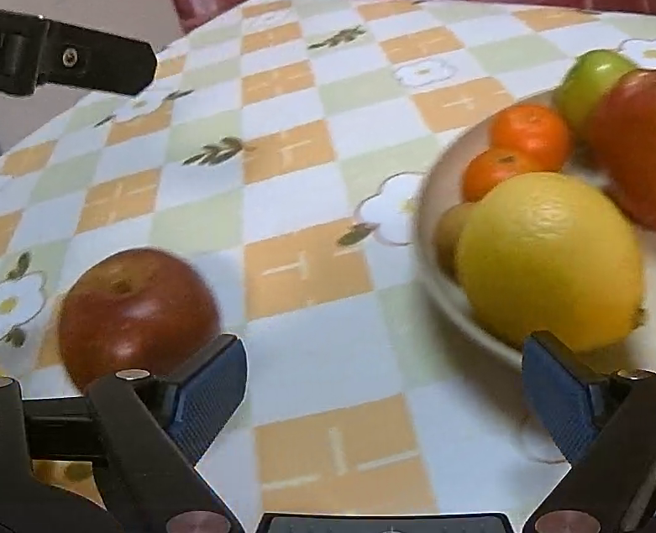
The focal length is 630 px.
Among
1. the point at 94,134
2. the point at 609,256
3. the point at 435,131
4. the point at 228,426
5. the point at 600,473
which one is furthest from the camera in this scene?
the point at 94,134

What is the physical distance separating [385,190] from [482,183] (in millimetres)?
74

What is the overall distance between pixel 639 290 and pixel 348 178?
0.182 m

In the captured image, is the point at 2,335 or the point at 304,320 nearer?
the point at 304,320

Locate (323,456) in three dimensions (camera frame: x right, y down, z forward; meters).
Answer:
(-0.002, 0.063, 0.203)

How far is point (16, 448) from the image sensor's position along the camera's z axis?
0.234 ft

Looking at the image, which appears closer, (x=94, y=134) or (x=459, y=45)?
(x=459, y=45)

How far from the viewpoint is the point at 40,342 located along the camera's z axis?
289mm

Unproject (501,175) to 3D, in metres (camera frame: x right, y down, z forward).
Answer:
(0.068, -0.035, 0.238)

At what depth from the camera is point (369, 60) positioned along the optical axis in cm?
43.6

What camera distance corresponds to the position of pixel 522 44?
40.1 cm

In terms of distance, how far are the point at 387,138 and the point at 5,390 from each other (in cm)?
28.7

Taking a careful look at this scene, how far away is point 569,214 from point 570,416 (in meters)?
0.091

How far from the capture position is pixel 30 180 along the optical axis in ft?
1.450

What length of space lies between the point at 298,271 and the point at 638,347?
14.8 centimetres

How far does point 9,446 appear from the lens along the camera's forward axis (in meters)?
0.071

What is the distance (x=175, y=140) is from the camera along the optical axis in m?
0.417

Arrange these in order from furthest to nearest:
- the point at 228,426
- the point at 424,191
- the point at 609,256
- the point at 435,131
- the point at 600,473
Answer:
the point at 435,131 → the point at 424,191 → the point at 228,426 → the point at 609,256 → the point at 600,473

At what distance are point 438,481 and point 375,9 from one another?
0.455 metres

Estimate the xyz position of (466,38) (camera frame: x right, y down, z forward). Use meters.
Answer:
(0.101, -0.167, 0.431)

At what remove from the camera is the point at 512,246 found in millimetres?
181

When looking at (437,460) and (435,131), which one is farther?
(435,131)

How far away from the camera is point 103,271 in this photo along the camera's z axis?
0.218 m
